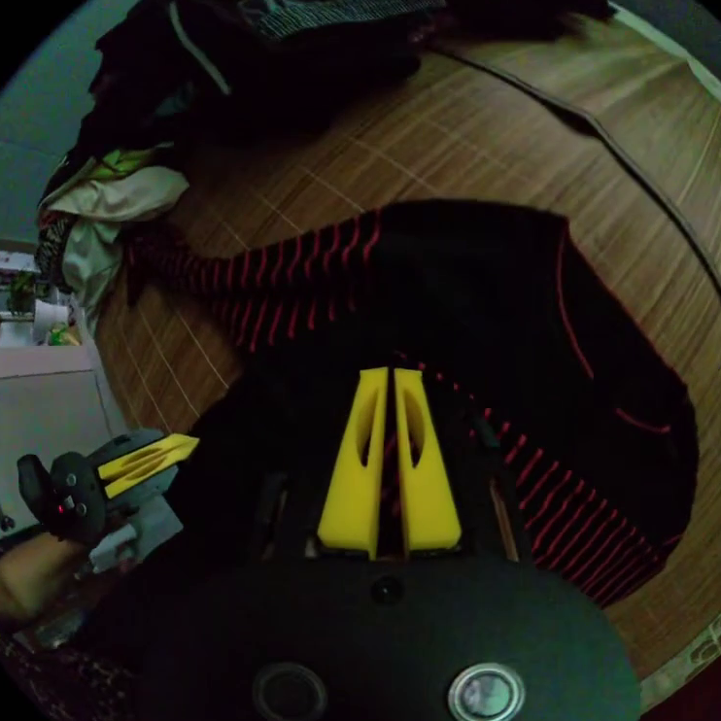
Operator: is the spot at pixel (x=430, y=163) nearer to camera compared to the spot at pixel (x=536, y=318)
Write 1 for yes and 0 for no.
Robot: 0
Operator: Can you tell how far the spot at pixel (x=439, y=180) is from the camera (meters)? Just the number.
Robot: 0.262
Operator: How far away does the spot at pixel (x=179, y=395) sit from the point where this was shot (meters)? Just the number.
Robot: 0.381
